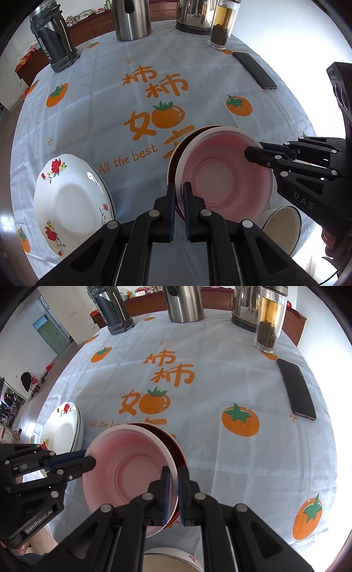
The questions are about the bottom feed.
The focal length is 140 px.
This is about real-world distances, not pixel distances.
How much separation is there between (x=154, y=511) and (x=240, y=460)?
0.147 m

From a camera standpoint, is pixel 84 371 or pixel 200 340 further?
pixel 84 371

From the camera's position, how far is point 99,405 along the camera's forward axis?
263mm

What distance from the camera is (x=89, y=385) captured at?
1.000 feet

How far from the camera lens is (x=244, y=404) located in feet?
0.648

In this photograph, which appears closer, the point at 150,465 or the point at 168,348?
the point at 150,465

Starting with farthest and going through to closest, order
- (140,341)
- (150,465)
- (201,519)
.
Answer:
(140,341) > (150,465) > (201,519)

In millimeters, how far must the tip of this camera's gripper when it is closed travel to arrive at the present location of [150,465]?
47

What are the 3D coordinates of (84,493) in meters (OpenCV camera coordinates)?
(-0.101, 0.065, 0.122)

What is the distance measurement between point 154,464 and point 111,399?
18.5 centimetres

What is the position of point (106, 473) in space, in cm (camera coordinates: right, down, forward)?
(-8.5, 4.8, 15.6)

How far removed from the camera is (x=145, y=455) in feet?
0.543

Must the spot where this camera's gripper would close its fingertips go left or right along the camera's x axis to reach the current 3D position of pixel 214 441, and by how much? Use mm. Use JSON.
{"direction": "right", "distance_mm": 60}

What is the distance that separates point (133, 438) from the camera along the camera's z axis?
0.151 m

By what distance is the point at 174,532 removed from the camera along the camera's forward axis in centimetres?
15.2

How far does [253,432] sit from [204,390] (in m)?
0.108

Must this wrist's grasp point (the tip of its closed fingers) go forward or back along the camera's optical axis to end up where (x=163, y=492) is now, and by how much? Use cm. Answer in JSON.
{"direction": "back", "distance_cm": 4.5}

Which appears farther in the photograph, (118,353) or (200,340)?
(118,353)

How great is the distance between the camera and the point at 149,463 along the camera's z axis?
16.6 centimetres

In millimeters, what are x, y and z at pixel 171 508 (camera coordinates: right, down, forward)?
(0, 63, 105)

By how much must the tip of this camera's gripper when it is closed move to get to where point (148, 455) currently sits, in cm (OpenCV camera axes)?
(-3.1, -1.3, 3.4)

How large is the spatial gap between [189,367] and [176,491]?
236 mm

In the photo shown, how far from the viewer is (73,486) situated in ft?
0.678

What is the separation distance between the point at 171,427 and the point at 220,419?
7.6 centimetres

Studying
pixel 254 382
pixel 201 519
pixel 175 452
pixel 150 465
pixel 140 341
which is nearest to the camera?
pixel 201 519

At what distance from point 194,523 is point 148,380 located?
259 mm

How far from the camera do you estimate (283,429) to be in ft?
0.555
